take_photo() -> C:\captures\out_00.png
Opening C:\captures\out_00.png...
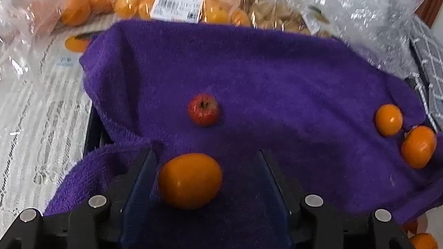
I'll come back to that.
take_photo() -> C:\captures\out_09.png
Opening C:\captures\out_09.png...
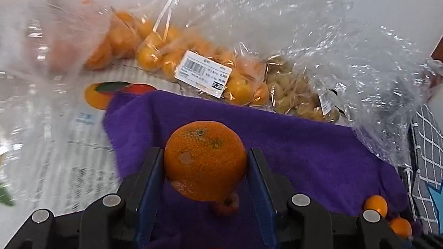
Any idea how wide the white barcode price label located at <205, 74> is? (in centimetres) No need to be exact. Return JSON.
{"value_cm": 4}
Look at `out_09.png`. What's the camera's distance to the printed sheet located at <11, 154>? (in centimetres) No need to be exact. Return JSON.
{"value_cm": 15}
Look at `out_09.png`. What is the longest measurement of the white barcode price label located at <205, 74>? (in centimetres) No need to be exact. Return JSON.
{"value_cm": 6}
